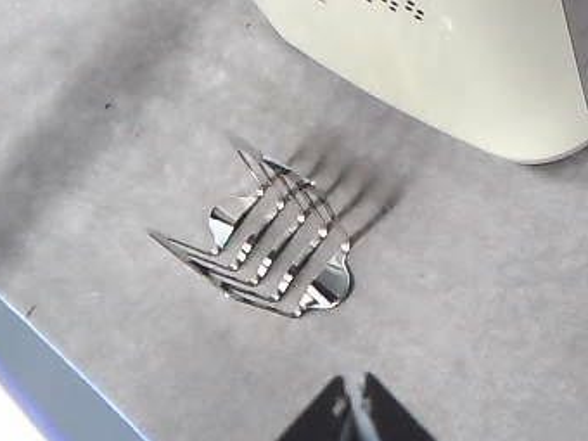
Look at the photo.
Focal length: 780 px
- Where in the image can you see the rack?
- x=272, y=244
- What depth would a depth sensor at the camera report for the surface at x=47, y=147?
- 59.7 cm
